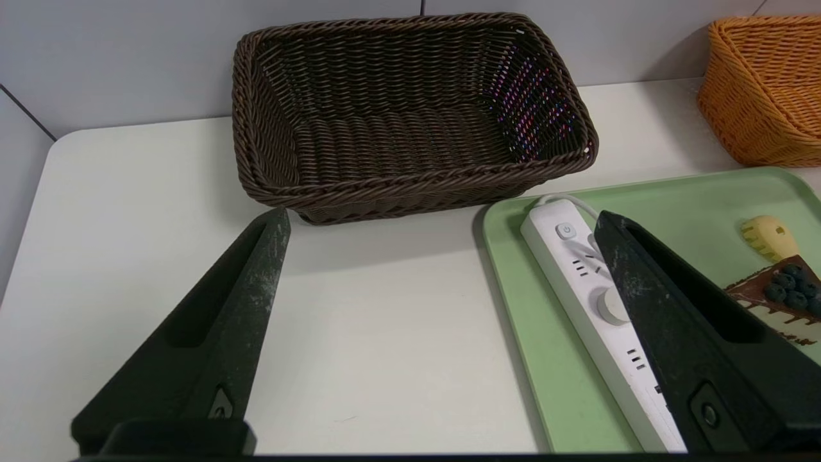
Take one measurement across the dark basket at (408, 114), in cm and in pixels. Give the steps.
True size ≈ 29.9 cm
Edges: (234, 132), (578, 95)
Size in the image = sqrt((578 - 234)^2 + (132 - 95)^2) = 346 px
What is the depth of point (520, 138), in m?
0.442
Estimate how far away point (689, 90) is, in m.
0.548
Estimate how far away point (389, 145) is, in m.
0.449
